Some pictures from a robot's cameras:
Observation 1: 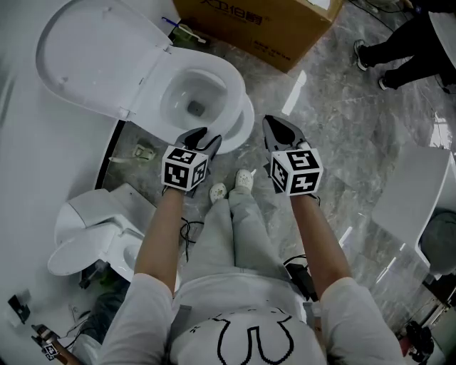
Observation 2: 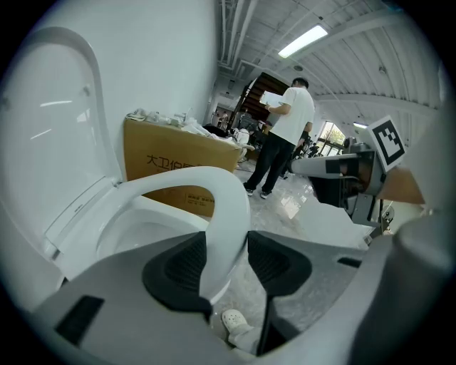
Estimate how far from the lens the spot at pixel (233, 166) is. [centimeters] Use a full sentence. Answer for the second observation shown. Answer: The depth of the spot at pixel (233, 166) is 69.3 cm.
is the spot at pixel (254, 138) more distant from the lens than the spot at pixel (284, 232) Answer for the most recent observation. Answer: Yes
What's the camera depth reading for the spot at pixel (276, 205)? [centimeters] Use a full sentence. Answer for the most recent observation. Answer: From where the picture was taken, the spot at pixel (276, 205) is about 149.0 cm away.
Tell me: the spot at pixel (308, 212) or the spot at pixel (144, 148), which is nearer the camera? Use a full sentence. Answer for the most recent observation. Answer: From the camera's viewpoint, the closer of the spot at pixel (308, 212) and the spot at pixel (144, 148) is the spot at pixel (144, 148).
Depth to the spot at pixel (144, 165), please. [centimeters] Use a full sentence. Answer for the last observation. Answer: The spot at pixel (144, 165) sits 63.5 cm from the camera.
